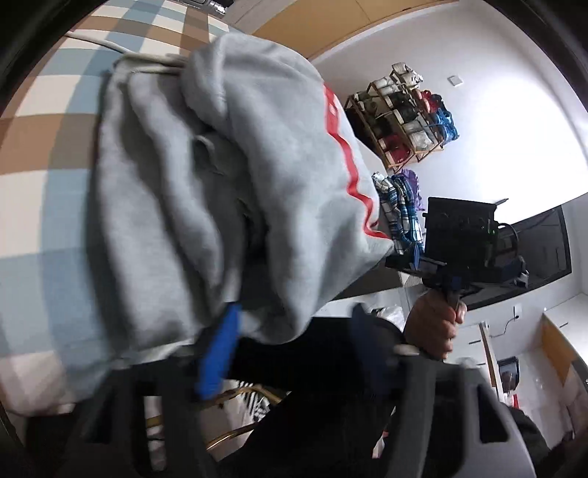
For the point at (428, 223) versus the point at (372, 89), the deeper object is the point at (372, 89).
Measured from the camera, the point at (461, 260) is 7.0 inches away.
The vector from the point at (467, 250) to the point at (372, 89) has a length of 58.0 inches.
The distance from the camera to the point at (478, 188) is 38.3 inches.
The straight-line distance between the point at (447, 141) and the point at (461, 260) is 49.6 inches.
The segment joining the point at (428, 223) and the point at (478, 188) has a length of 50.3 inches.
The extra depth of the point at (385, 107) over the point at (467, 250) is 36.2 inches.
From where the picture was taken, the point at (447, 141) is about 38.5 inches away.
